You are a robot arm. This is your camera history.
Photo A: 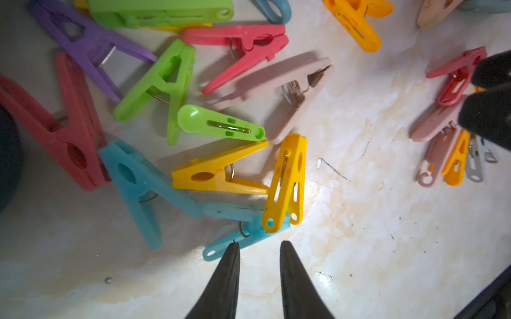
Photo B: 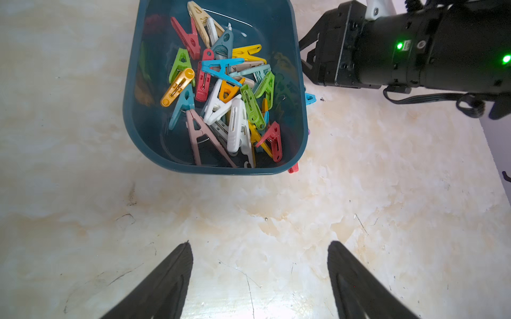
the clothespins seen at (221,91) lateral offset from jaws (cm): left by 4
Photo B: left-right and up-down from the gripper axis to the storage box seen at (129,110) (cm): left by 9 / up by 6
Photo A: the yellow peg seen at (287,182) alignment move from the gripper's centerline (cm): right by 2 / up by 3
